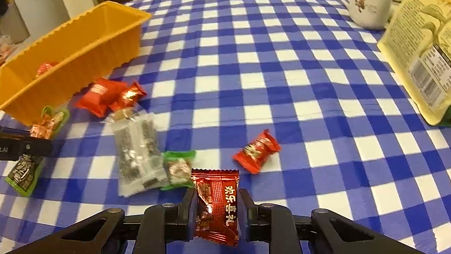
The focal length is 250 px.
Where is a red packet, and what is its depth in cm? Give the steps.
Position in the image: (216, 187)
Endpoints: (214, 242), (215, 170)
Size in the image = √((215 - 214)² + (242 - 170)²) = 72 px
Real size ≈ 4.2 cm
Depth = focal length × real size / size in the image = 250 × 4.2 / 72 = 14.6 cm
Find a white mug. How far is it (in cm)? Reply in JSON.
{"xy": [368, 5], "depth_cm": 33.0}
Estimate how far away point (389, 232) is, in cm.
15.8
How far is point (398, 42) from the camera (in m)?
0.28
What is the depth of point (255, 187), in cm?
20.6
